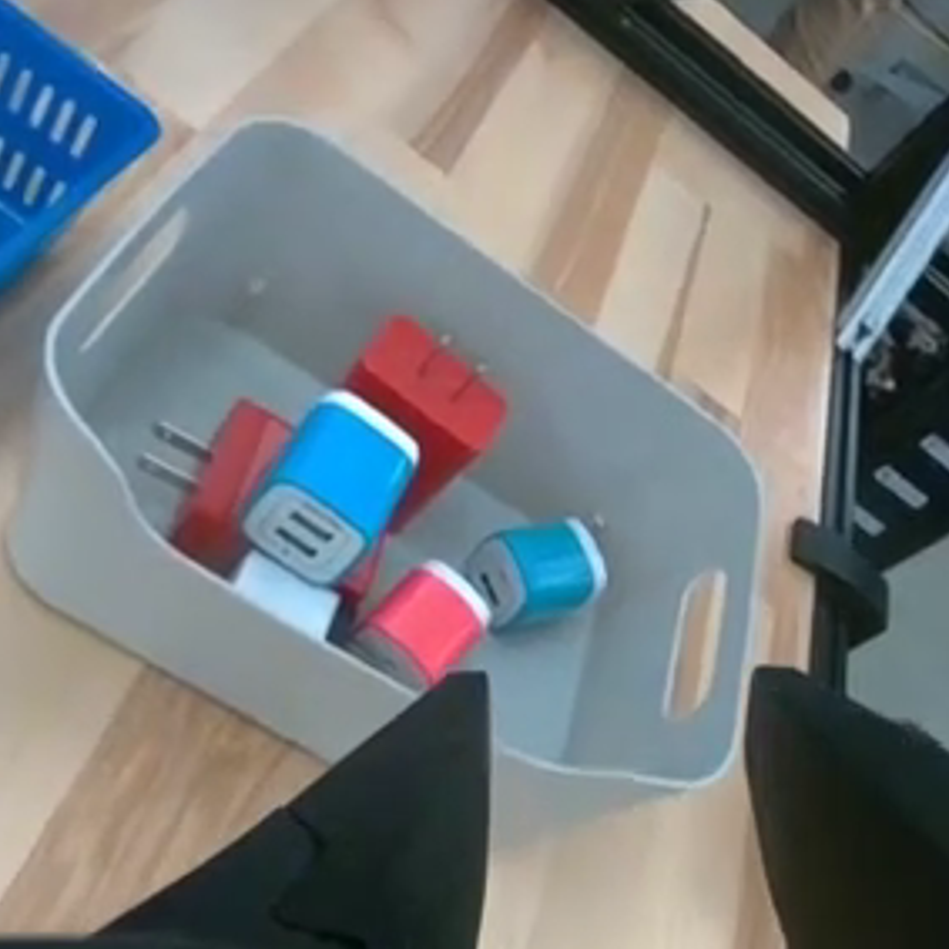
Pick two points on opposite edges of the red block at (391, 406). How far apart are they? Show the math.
Physical size: about 4.5 cm
Edges: (352, 367), (459, 474)
Size in the image = sqrt((459 - 352)^2 + (474 - 367)^2) = 151 px
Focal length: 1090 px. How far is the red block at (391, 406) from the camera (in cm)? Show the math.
Depth = focal length * physical size / size in the image = 1090 * 4.5 / 151 = 32.5 cm
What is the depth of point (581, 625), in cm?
39.0
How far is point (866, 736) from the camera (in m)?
0.087
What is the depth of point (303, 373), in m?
0.373
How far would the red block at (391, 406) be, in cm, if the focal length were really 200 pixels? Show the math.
Depth = focal length * physical size / size in the image = 200 * 4.5 / 151 = 6.0 cm
